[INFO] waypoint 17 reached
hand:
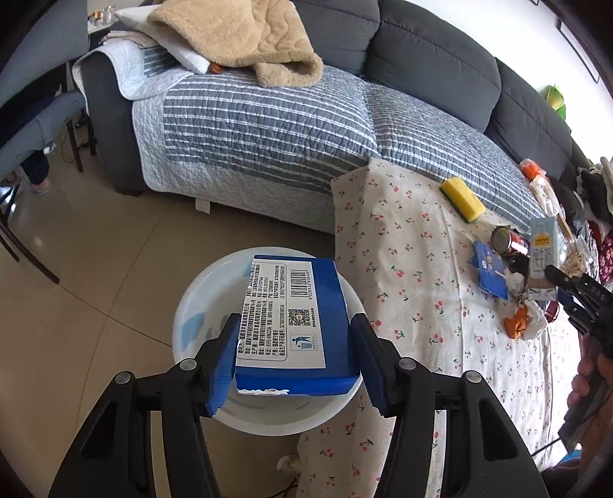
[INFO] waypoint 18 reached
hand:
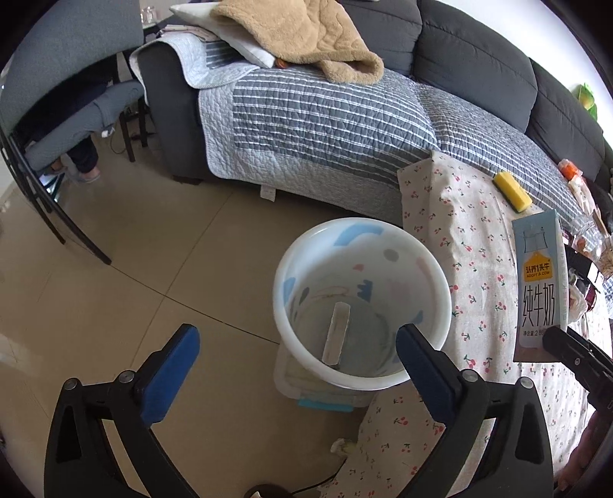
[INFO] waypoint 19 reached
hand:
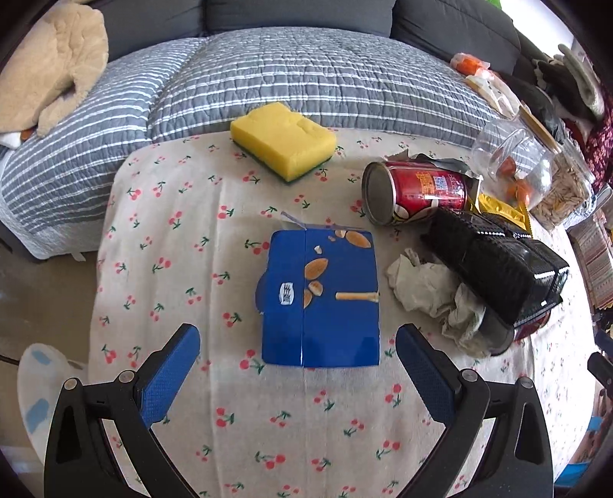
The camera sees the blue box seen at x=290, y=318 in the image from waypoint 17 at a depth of 4.4 inches.
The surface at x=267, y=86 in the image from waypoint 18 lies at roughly 15.4 inches from the camera.
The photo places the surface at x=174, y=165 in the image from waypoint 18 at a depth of 25.7 inches.
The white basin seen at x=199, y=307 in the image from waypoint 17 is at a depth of 8.7 inches.
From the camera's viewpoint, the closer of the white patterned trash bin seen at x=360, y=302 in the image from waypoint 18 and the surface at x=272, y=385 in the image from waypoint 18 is the white patterned trash bin seen at x=360, y=302 in the image from waypoint 18.
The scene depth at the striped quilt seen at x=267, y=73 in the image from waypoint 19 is 8.6 inches.
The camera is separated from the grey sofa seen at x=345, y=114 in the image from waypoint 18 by 15.1 inches.
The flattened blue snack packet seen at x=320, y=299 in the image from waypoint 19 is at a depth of 5.4 inches.
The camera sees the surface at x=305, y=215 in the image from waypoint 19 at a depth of 7.2 inches.
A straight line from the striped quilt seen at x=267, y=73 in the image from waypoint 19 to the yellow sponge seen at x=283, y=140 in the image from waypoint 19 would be 5.4 inches long.
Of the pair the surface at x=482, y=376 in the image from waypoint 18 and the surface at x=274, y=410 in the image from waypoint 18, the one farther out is the surface at x=274, y=410 in the image from waypoint 18.
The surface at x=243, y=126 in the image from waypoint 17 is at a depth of 14.8 inches.
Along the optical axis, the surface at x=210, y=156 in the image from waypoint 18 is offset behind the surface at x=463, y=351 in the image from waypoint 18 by 14.7 inches.
